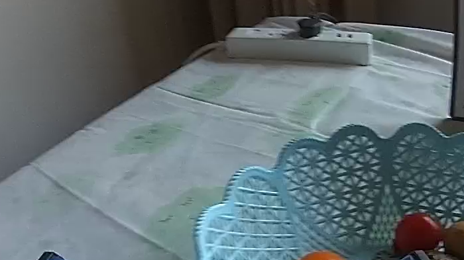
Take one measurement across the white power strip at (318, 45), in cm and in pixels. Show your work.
True size ≈ 18.7 cm
Edges: (225, 40), (371, 48)
Size in pixels = sqrt((371 - 225)^2 + (48 - 40)^2) = 146 px
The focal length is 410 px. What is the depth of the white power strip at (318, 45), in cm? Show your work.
Depth = focal length * true size / size in pixels = 410 * 18.7 / 146 = 52.5 cm
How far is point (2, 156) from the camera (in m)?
0.615
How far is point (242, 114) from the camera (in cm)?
39.6
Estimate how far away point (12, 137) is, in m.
0.624
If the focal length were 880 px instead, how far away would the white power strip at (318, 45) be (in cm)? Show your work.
Depth = focal length * true size / size in pixels = 880 * 18.7 / 146 = 112.7 cm
